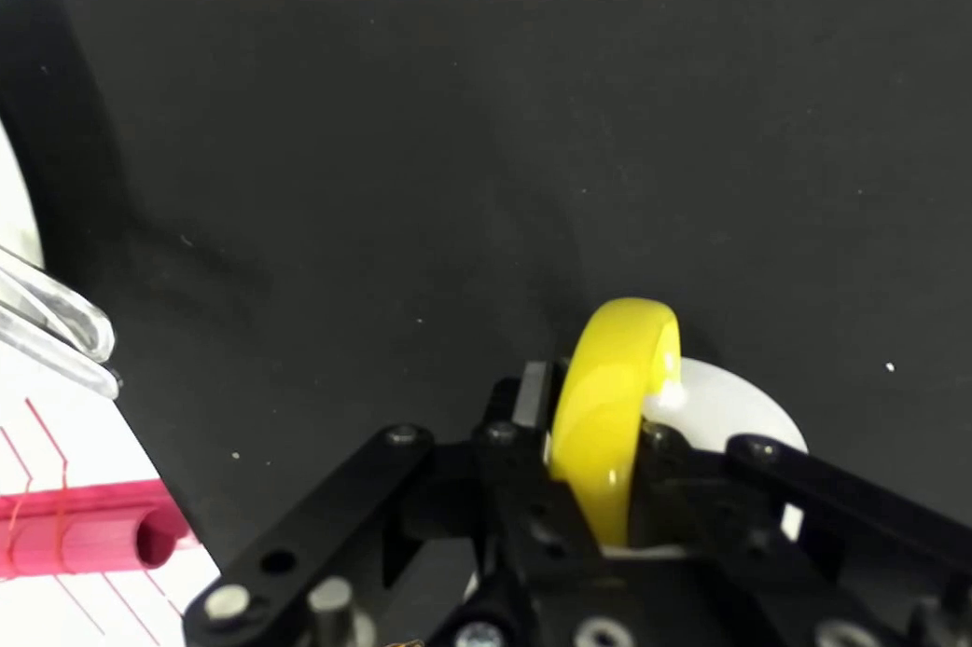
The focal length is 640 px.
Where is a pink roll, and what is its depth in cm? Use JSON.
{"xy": [23, 550], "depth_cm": 29.2}
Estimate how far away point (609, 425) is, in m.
0.128
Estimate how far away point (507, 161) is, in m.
0.184
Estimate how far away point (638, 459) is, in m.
0.124
